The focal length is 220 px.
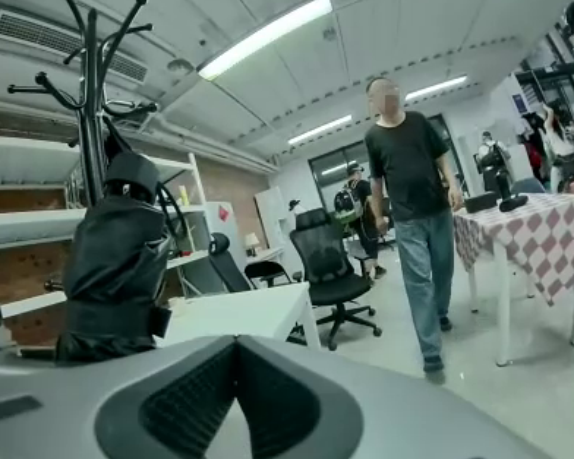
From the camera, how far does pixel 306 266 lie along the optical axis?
6.954 ft

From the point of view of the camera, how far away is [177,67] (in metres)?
1.379

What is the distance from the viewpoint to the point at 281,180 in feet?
17.822

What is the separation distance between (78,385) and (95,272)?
0.257 ft

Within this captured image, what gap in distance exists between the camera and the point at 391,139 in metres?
1.169

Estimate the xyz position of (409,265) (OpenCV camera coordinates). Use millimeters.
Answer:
(719, 205, 1250)

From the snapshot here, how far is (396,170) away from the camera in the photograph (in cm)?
119.2

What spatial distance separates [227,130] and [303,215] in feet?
7.495

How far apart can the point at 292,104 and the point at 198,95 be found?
1604 millimetres

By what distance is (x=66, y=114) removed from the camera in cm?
119.5

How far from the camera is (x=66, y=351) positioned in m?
0.074

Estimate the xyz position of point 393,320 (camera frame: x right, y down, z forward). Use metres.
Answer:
(0.942, 0.780, 1.816)

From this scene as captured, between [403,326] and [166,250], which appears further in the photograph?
[403,326]

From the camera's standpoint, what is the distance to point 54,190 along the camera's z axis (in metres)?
1.140

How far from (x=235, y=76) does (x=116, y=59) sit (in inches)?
55.18

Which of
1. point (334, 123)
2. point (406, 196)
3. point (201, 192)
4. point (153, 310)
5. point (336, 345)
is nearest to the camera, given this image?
point (153, 310)

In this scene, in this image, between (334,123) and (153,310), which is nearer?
(153,310)

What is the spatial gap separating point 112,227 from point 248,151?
463.5 centimetres

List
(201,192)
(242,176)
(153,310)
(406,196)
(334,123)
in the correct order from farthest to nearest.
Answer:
(242,176), (334,123), (201,192), (406,196), (153,310)

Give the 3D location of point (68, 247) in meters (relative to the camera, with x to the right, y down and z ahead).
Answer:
(-1.664, 0.145, 1.186)

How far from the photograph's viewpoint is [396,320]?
180.6 centimetres

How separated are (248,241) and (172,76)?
2.384m

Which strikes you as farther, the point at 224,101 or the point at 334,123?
the point at 334,123
